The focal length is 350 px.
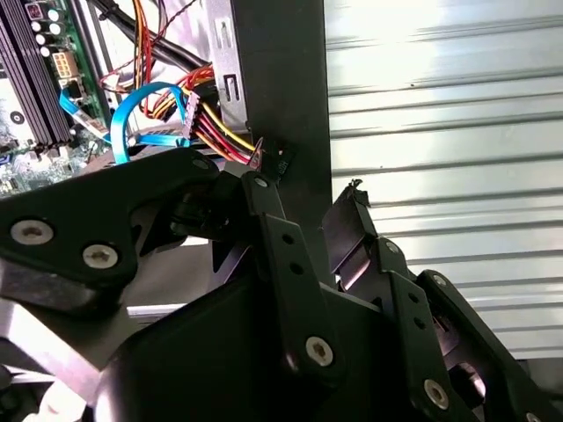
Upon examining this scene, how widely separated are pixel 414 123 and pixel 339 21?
11.6 centimetres

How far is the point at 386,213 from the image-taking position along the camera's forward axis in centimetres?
37.6

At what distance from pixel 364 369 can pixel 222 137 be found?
11.8 cm

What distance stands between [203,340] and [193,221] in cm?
4.7

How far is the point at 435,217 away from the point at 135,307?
30.9cm

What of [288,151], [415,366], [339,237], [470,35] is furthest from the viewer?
[470,35]

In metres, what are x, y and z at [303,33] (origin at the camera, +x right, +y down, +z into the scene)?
(0.010, -0.072, 0.142)

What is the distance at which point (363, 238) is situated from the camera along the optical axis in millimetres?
123

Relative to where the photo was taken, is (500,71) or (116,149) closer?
(116,149)

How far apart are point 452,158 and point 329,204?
8.94 inches

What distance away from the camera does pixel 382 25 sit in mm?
291

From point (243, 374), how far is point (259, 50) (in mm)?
127

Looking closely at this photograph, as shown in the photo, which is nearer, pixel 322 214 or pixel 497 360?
pixel 497 360

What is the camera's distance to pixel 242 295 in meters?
0.077

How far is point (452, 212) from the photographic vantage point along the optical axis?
37.4 cm

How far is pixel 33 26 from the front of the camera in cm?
27.2

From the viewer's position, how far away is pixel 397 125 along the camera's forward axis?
13.02 inches

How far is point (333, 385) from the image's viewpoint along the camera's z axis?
60 mm

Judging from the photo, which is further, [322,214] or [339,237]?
[322,214]

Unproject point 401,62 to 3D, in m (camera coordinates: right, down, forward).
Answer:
(0.107, -0.129, 0.304)

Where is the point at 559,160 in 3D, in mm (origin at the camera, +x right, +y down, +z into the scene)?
(278, -49, 342)

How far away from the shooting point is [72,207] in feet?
0.238

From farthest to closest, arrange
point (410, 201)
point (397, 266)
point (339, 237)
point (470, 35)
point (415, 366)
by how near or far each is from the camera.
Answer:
point (410, 201)
point (470, 35)
point (339, 237)
point (397, 266)
point (415, 366)
